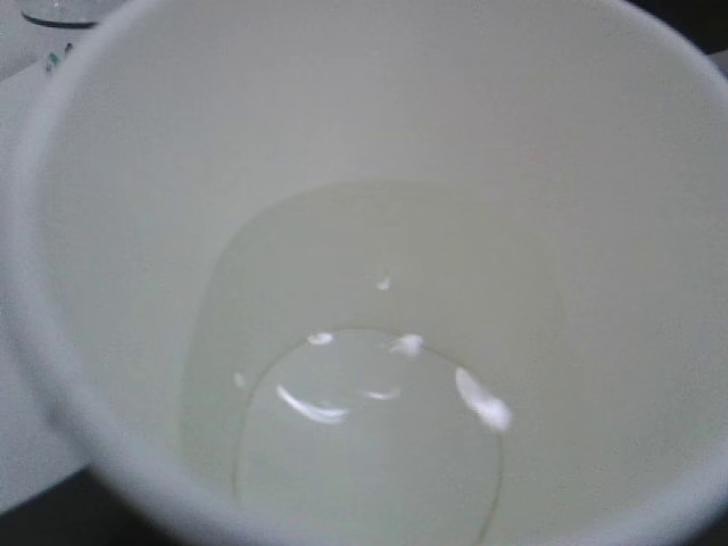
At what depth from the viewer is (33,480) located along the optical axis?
203mm
